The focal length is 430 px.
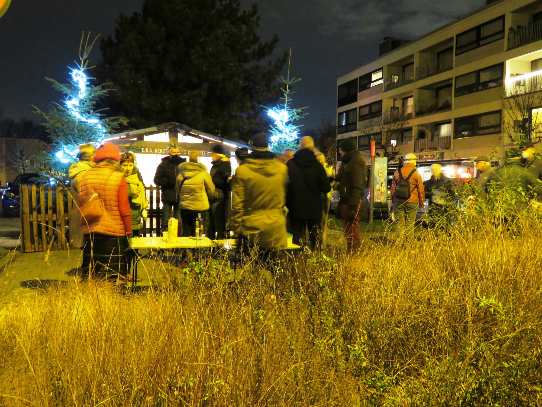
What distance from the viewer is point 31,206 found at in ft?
28.0

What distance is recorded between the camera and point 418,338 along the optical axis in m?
2.99

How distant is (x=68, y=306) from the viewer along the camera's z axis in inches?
129

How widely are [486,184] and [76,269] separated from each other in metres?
6.75

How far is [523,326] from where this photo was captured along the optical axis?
286cm

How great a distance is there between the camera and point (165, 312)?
9.80 feet

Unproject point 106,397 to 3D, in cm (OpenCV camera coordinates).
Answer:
(-84, 99, 219)

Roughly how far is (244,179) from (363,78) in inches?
1781

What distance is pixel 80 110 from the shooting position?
9.59 metres

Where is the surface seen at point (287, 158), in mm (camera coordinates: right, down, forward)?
(305, -834, 7930)

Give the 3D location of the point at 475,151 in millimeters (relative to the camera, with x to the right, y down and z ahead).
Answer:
(15144, -3869, 31641)

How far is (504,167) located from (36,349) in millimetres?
7033

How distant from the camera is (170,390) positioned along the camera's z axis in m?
2.29

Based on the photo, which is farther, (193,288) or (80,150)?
(80,150)

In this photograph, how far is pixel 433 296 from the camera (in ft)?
11.0

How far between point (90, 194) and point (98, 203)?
0.37 ft

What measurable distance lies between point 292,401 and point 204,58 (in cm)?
2052

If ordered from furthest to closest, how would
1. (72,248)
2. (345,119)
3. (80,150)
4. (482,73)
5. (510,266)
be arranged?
(345,119), (482,73), (72,248), (80,150), (510,266)

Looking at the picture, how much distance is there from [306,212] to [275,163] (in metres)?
1.17

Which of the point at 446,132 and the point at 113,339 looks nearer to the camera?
the point at 113,339

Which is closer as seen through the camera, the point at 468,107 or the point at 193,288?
the point at 193,288

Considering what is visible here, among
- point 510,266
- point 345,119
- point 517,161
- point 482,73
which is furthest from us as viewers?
point 345,119

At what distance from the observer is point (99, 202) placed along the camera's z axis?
4.15m
